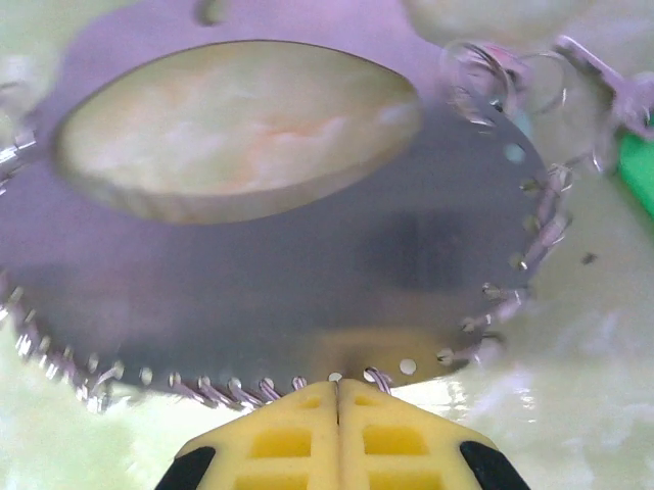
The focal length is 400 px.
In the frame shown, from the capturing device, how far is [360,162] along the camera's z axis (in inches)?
4.63

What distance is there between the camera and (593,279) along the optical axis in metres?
0.11

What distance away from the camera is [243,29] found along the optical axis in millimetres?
118

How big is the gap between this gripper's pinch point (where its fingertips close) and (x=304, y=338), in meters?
0.03

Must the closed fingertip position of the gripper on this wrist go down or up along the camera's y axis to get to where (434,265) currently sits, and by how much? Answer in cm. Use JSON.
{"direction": "up", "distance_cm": 3.1}

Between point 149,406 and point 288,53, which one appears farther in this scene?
point 149,406

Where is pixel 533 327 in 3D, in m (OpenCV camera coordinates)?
(0.060, 0.024, 0.116)

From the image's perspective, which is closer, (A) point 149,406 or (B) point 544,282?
(B) point 544,282

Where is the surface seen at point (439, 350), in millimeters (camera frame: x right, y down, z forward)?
(33, 31, 118)

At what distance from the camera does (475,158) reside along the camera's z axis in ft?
0.37

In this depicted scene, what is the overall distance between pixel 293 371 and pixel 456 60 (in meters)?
0.10

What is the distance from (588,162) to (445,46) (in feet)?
0.17

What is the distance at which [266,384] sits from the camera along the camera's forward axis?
0.12 metres

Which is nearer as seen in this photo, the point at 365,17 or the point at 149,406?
the point at 365,17

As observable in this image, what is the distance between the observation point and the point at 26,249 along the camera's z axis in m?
0.13

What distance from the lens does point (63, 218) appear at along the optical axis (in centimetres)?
12.9

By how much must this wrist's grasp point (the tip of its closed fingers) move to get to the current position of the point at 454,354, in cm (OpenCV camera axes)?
(3.5, -0.4, 2.5)

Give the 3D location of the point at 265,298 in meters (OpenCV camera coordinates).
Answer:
(-0.020, 0.016, 0.122)

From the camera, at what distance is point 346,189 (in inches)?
4.64

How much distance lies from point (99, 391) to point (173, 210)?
71 mm

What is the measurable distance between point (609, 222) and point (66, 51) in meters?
0.17

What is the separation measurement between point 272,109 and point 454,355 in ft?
0.30

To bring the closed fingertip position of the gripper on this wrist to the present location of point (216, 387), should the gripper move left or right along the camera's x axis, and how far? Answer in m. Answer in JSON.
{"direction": "left", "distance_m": 0.038}

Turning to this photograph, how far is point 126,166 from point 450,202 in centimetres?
10.3

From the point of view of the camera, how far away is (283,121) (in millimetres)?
119
